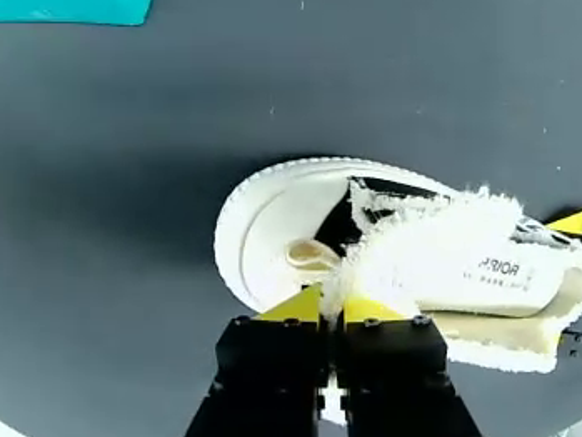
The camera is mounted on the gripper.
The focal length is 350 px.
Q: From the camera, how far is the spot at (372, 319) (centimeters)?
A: 9.5 cm
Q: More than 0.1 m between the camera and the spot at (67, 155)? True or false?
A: True
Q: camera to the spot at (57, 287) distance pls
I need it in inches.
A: 8.1 in
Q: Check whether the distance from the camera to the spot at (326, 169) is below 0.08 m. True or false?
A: False
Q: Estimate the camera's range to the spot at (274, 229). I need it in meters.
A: 0.191 m
